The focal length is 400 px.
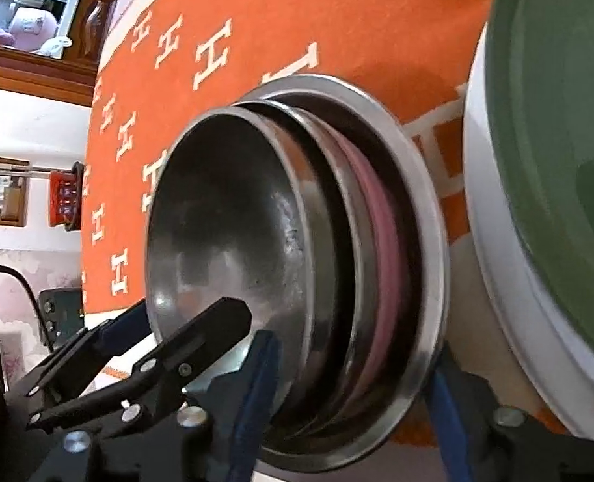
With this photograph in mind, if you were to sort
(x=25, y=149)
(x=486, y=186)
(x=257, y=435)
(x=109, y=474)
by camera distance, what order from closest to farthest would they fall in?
(x=109, y=474) → (x=257, y=435) → (x=486, y=186) → (x=25, y=149)

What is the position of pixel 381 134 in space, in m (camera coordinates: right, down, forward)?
(0.024, -0.031, 0.110)

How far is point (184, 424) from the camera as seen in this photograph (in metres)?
0.080

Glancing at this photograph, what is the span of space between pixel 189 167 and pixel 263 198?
0.035 metres

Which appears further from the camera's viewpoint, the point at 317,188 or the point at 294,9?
the point at 294,9

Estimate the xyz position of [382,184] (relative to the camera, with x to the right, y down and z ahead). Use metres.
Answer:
(0.024, -0.016, 0.109)

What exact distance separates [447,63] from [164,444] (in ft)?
0.536

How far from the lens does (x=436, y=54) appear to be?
14.8 centimetres

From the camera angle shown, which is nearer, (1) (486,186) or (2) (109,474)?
(2) (109,474)

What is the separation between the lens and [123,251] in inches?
14.67

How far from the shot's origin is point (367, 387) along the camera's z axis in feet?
0.357

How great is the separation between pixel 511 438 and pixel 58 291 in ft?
5.099

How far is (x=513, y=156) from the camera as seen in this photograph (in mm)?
92

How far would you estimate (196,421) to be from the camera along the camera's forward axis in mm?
80

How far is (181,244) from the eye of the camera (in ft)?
0.583

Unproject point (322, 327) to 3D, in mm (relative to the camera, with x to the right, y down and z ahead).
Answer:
(6, 22, 99)

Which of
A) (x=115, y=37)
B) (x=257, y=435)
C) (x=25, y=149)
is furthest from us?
(x=25, y=149)

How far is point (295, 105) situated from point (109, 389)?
121 mm

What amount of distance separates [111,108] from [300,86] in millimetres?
414

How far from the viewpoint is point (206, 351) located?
14.1cm

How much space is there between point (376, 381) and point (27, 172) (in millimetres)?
1687

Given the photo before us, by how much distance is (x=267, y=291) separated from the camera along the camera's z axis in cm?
16.4
